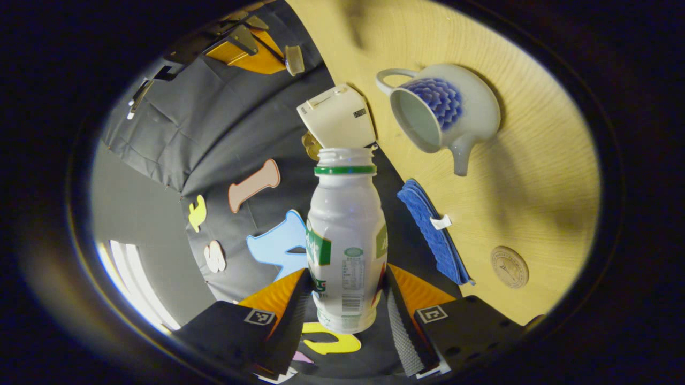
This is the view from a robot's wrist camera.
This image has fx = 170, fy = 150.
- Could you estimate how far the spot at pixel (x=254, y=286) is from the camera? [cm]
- Somewhere near 58.0 cm.
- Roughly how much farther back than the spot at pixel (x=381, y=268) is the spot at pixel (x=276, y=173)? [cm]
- Estimated 51.3 cm.
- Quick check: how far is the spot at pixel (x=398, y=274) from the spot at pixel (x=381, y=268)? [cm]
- It comes to 1.8 cm.
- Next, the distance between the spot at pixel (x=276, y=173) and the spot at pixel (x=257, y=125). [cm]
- Estimated: 23.7 cm.
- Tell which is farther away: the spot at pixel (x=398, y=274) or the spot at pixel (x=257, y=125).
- The spot at pixel (x=257, y=125) lies farther out.
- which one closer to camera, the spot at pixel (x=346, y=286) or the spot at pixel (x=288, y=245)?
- I'd say the spot at pixel (x=346, y=286).
